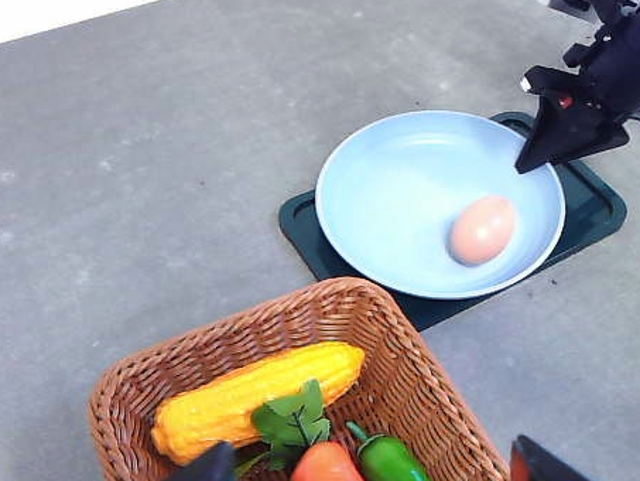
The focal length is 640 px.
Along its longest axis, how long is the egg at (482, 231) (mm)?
68 mm
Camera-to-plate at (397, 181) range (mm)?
582 mm
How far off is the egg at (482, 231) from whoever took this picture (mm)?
520 mm
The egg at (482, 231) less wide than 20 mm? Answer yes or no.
No
